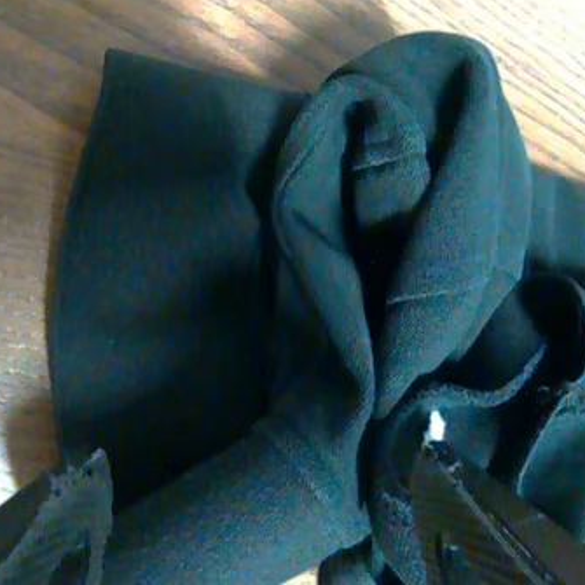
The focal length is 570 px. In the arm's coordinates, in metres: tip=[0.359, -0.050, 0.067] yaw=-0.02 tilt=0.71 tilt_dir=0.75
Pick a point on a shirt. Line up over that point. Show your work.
Shirt: pixel (400, 219)
Going straight down, the gripper lands at: (126, 397)
Gap right in the picture ≈ 0.059 m
Gap up in the picture ≈ 0.048 m
Picture right, in the arm's axes = (cos(yaw), sin(yaw)) = (cos(-0.02), sin(-0.02)) = (1.000, -0.020)
Picture up, in the arm's axes = (-sin(yaw), cos(yaw)) = (0.020, 1.000)
Move = gap right × picture right + gap up × picture up = 0.059 × (1.000, -0.020) + 0.048 × (0.020, 1.000) = (0.060, 0.047) m
Goal = tip + move = (0.359, -0.050) + (0.060, 0.047) = (0.419, -0.003) m
Length of the move = √(0.060² + 0.047²) = 0.076 m
Lined up before the move (within 0.02 m)? 0.076 ≥ 0.02, so no
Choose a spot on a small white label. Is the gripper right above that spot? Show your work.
Small white label: pixel (437, 426)
Going straight down, the gripper lands at: (126, 397)
Gap right in the picture ≈ 0.077 m
Gap up in the picture ≈ -0.009 m
Picture right, in the arm's axes = (cos(yaw), sin(yaw)) = (cos(-0.02), sin(-0.02)) = (1.000, -0.020)
Picture up, in the arm's axes = (-sin(yaw), cos(yaw)) = (0.020, 1.000)
Move = gap right × picture right + gap up × picture up = 0.077 × (1.000, -0.020) + (-0.009) × (0.020, 1.000) = (0.077, -0.011) m
Goal = tip + move = (0.359, -0.050) + (0.077, -0.011) = (0.436, -0.061) m
Length of the move = √(0.077² + (-0.011)²) = 0.078 m
Lined up (within 0.02 m)? 0.078 ≥ 0.02, so no
